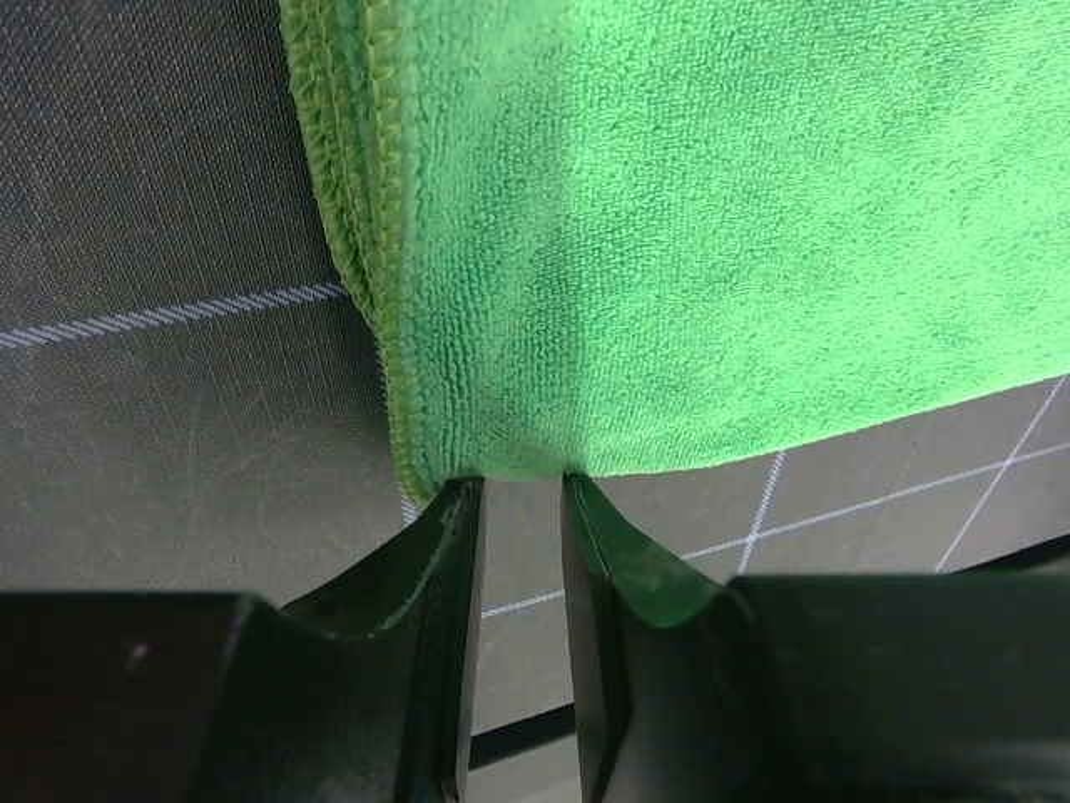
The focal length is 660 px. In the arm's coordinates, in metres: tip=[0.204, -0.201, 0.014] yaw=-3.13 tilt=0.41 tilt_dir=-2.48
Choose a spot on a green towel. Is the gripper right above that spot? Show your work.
Green towel: pixel (644, 235)
Spot straight below the gripper: (521, 485)
Gap right in the picture ≈ 0.020 m
Gap up in the picture ≈ 0.060 m
Picture right, in the arm's axes = (cos(yaw), sin(yaw)) = (cos(-3.13), sin(-3.13)) = (-1.000, -0.012)
Picture up, in the arm's axes = (-sin(yaw), cos(yaw)) = (0.012, -1.000)
Move = gap right × picture right + gap up × picture up = 0.020 × (-1.000, -0.012) + 0.060 × (0.012, -1.000) = (-0.019, -0.060) m
Target = tip + move = (0.204, -0.201) + (-0.019, -0.060) = (0.185, -0.261) m
Length of the move = √((-0.019)² + (-0.060)²) = 0.063 m
Lined up (within 0.02 m)? 0.063 ≥ 0.02, so no
